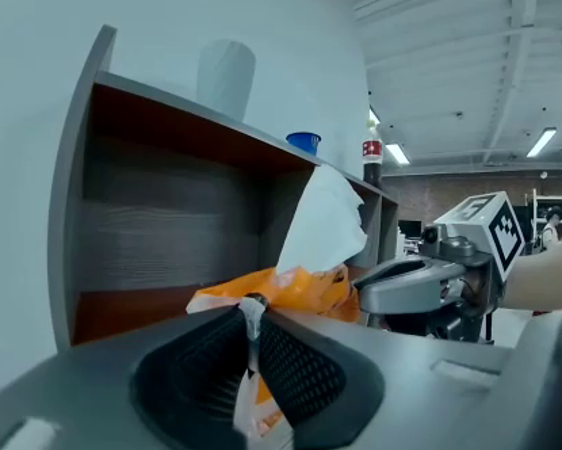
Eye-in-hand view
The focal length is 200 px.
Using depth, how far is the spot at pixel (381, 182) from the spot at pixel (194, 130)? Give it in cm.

59.6 cm.

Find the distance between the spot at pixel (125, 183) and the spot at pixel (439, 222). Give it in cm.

38.7 cm.

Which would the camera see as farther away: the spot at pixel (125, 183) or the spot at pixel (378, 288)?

The spot at pixel (125, 183).

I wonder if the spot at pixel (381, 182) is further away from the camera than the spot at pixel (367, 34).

Nope.

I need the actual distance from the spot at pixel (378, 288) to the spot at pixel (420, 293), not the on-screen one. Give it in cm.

3.8 cm.

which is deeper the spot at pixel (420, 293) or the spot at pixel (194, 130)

The spot at pixel (194, 130).

